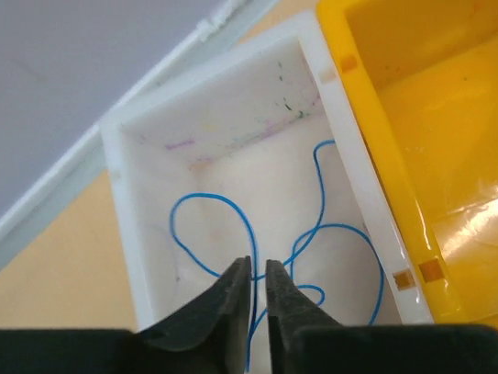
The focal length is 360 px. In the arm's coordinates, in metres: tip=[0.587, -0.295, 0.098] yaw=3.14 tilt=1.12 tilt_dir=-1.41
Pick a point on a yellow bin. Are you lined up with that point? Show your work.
Yellow bin: pixel (453, 82)
Going straight down, the gripper lands at: (301, 275)
Error right in the picture ≈ 0.094 m
Error up in the picture ≈ 0.106 m
Picture right, in the arm's axes = (cos(yaw), sin(yaw)) = (cos(3.14), sin(3.14)) = (-1.000, 0.002)
Picture up, in the arm's axes = (-sin(yaw), cos(yaw)) = (-0.002, -1.000)
Move = error right × picture right + error up × picture up = 0.094 × (-1.000, 0.002) + 0.106 × (-0.002, -1.000) = (-0.094, -0.106) m
Target = tip + move = (0.587, -0.295) + (-0.094, -0.106) = (0.493, -0.401) m
Length of the move = √((-0.094)² + (-0.106)²) = 0.142 m
Lined up (within 0.02 m)? 0.142 ≥ 0.02, so no
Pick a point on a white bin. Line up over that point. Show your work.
White bin: pixel (233, 129)
Going straight down, the gripper lands at: (301, 275)
Error right in the picture ≈ -0.031 m
Error up in the picture ≈ 0.086 m
Picture right, in the arm's axes = (cos(yaw), sin(yaw)) = (cos(3.14), sin(3.14)) = (-1.000, 0.002)
Picture up, in the arm's axes = (-sin(yaw), cos(yaw)) = (-0.002, -1.000)
Move = error right × picture right + error up × picture up = -0.031 × (-1.000, 0.002) + 0.086 × (-0.002, -1.000) = (0.031, -0.086) m
Target = tip + move = (0.587, -0.295) + (0.031, -0.086) = (0.618, -0.381) m
Length of the move = √(0.031² + (-0.086)²) = 0.091 m
Lined up to begin with (within 0.02 m)? 0.091 ≥ 0.02, so no
